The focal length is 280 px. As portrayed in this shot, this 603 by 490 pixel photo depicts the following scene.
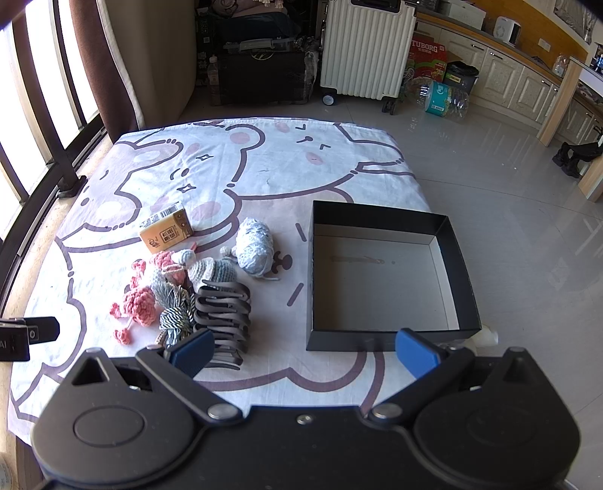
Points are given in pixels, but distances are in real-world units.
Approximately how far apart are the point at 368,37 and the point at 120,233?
41.97 inches

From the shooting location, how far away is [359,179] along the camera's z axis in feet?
1.619

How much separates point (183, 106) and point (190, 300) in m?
0.965

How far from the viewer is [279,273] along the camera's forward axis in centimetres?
36.7

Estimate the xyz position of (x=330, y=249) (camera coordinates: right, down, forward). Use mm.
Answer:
(32, -17, 392)

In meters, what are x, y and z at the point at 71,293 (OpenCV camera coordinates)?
(-0.367, 0.050, 0.320)

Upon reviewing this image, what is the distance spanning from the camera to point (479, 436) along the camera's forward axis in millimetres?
41

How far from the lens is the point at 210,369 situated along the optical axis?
0.288 metres

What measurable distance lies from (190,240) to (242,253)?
0.336ft

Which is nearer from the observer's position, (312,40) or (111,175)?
(111,175)

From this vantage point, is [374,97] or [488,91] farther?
[488,91]

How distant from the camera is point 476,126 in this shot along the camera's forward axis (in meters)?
1.164

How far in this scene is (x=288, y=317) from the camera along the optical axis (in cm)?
33.2

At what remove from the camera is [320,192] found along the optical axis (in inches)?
18.22

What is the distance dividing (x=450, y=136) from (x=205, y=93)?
1.099 metres

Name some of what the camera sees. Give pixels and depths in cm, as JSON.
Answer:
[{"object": "dark cabinet", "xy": [263, 75], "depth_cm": 90.2}, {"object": "empty black box", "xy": [453, 270], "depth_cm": 33.9}, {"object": "yellow carton", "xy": [166, 232], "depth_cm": 35.5}, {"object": "white suitcase", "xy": [367, 49], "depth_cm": 84.8}, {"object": "grey tassel", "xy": [175, 319], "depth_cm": 28.7}, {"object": "cloth-covered table", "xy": [263, 169], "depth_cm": 49.0}]

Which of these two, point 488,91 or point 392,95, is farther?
point 488,91

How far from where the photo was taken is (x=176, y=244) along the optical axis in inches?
15.10
